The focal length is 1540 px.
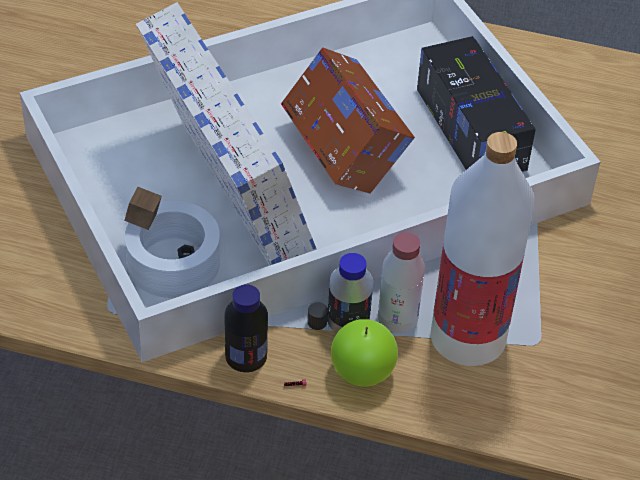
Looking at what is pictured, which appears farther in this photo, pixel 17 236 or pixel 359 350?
pixel 17 236

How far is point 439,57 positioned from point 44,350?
634 mm

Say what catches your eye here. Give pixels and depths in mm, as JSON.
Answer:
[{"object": "bottle", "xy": [246, 330], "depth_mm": 1671}, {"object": "box", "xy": [471, 100], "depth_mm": 1927}]

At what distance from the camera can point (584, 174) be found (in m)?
1.869

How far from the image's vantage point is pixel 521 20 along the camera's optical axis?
10.546 ft

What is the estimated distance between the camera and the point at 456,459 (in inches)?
66.36

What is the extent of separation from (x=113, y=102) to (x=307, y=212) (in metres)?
0.301

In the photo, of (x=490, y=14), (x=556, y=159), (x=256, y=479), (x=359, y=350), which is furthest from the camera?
(x=490, y=14)

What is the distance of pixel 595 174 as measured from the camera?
1.880 meters

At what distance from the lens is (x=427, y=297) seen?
71.20 inches

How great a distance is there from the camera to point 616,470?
65.19 inches

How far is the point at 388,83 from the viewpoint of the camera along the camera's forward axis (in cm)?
205.4

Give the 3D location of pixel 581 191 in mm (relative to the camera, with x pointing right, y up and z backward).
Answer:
(322, 60, -1893)

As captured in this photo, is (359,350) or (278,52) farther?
(278,52)

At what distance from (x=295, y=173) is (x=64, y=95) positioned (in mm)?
306

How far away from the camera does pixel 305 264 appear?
1741 mm

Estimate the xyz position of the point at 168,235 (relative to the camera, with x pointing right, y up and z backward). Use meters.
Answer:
(-0.182, 0.005, -1.848)

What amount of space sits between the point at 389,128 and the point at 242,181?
0.857 feet
